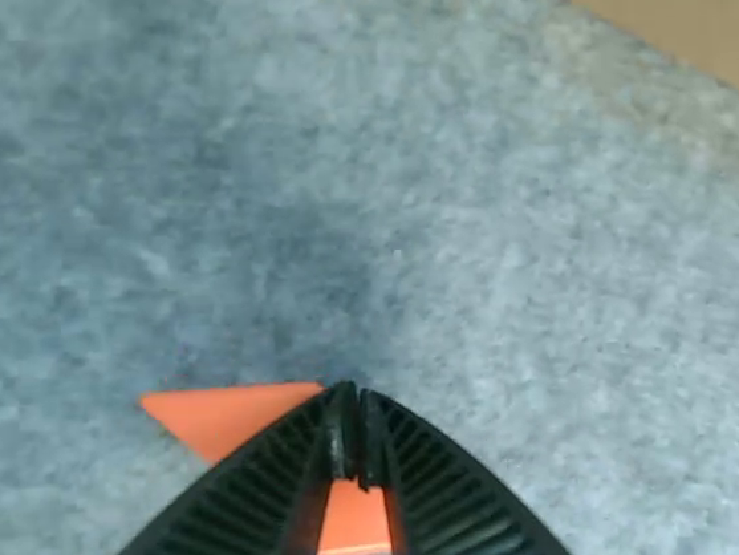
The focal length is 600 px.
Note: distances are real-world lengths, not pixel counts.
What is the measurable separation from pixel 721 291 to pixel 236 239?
94 mm

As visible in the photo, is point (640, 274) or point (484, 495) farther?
point (640, 274)

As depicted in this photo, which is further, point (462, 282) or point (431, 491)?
point (462, 282)

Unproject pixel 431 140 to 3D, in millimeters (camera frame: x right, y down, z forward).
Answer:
(12, -26, 112)

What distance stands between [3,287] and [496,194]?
91 millimetres

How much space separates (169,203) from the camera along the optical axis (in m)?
0.110

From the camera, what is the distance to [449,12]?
0.112 metres

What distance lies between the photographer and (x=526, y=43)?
0.369 ft

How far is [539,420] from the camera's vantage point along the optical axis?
114mm

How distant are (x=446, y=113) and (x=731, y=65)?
57mm

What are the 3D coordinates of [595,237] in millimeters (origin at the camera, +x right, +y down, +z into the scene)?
(43, -8, 114)

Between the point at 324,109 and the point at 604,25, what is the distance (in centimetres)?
5.5

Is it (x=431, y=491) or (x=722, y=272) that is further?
(x=722, y=272)

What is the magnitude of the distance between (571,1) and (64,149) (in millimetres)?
96

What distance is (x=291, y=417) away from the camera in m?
0.106

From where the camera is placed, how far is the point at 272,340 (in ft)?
0.367

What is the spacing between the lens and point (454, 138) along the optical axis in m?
0.112

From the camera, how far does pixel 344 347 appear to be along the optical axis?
4.42 inches

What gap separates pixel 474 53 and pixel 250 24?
4.1cm

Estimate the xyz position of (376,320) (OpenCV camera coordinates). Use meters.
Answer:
(0.001, 0.008, 0.112)

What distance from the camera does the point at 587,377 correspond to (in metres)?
0.114
